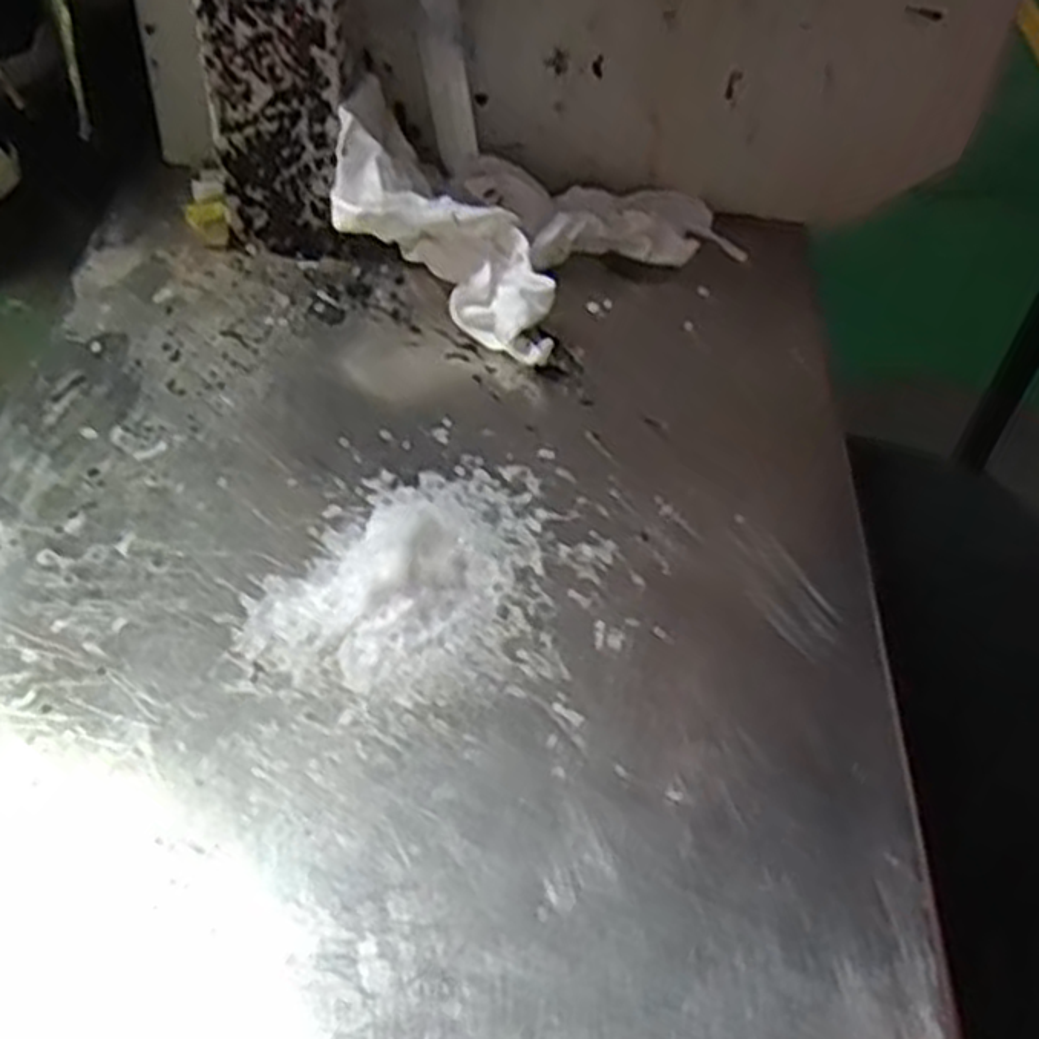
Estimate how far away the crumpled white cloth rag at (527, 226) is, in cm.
34.0
